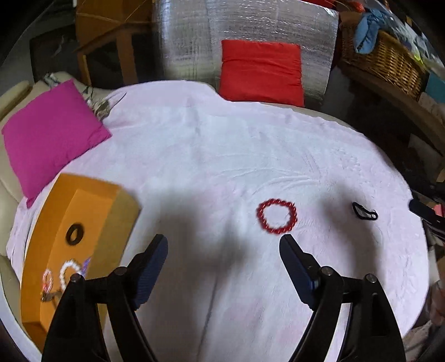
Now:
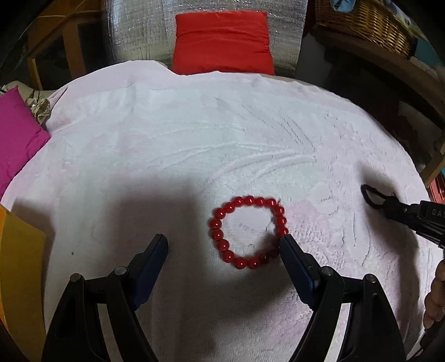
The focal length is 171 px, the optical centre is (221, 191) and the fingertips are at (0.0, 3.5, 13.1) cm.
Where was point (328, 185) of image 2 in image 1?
[325, 199]
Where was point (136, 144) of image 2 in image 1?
[208, 159]
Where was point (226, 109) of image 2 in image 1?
[266, 142]
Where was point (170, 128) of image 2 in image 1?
[228, 151]
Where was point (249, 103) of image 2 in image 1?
[282, 138]
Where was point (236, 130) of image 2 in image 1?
[273, 159]
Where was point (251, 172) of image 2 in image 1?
[279, 187]
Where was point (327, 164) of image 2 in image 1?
[327, 186]
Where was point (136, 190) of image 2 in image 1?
[210, 190]
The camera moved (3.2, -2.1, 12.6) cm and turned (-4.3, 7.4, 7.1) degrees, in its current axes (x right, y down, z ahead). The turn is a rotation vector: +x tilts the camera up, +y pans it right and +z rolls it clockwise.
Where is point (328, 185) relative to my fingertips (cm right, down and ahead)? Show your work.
Same point in image 1: (325, 199)
Lens distortion: too large to triangulate
Estimated depth: about 16.0 cm
Right of the camera: about 11.6 cm
Down from the camera: about -0.6 cm
From the fingertips = (right, down, depth) - fingertips = (11.6, -0.6, 16.0) - (0.0, 3.5, 13.1) = (11.6, -4.1, 2.9) cm
Between the fingers? no
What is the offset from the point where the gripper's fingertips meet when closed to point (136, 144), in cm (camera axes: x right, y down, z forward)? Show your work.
Same point in image 1: (208, 159)
Lens distortion: too large to triangulate
Estimated depth: about 19.8 cm
Right of the camera: about -11.2 cm
Down from the camera: about -6.1 cm
From the fingertips = (right, down, depth) - fingertips = (-11.2, -6.1, 19.8) - (0.0, 3.5, 13.1) = (-11.2, -9.6, 6.7) cm
Between the fingers? no
